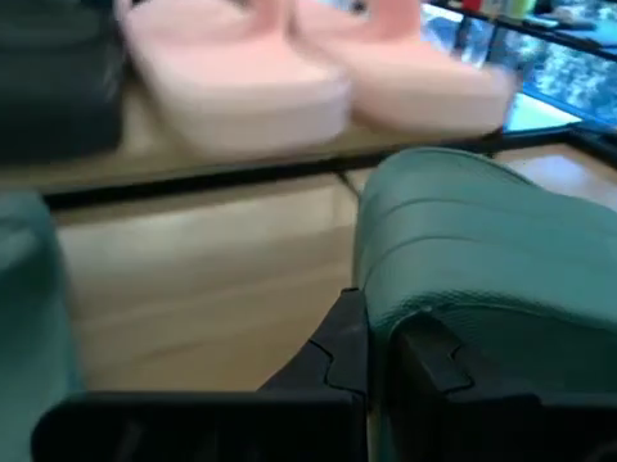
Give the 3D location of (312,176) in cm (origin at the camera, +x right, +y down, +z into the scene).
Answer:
(0.6, -6.4, 48.9)

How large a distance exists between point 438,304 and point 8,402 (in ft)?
0.831

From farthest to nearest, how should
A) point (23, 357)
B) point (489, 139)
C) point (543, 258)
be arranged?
point (489, 139) → point (23, 357) → point (543, 258)

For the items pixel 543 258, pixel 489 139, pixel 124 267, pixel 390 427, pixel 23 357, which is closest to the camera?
pixel 390 427

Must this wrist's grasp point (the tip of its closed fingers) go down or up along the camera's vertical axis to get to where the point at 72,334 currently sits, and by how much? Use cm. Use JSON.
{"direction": "down", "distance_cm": 4.8}

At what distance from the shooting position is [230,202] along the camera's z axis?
427mm

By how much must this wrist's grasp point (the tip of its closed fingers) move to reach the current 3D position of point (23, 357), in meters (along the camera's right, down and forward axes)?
(-0.185, 0.056, 0.144)

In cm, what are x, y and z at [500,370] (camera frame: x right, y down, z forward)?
(2.9, 2.1, 6.2)

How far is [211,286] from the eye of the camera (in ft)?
1.080

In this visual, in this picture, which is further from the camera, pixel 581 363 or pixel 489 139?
pixel 489 139

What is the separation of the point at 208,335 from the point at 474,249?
23.0 cm

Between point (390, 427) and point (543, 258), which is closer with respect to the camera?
point (390, 427)

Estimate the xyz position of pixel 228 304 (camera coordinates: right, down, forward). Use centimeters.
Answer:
(-6.1, 5.6, 31.6)

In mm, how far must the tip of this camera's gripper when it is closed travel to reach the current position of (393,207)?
33

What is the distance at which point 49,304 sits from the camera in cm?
28.6

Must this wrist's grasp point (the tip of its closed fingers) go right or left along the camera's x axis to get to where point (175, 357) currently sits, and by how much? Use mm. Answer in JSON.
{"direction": "left", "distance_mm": 101}

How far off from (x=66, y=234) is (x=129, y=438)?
14.72 inches

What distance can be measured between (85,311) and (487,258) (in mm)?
284

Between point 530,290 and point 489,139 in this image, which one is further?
point 489,139

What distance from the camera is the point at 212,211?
0.411 meters

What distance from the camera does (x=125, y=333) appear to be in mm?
285

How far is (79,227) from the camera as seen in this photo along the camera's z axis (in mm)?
368

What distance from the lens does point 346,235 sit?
0.404m

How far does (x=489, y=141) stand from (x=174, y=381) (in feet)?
1.688

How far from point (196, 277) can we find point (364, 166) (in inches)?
10.37

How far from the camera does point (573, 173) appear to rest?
55.0 cm

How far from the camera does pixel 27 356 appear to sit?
0.835 feet
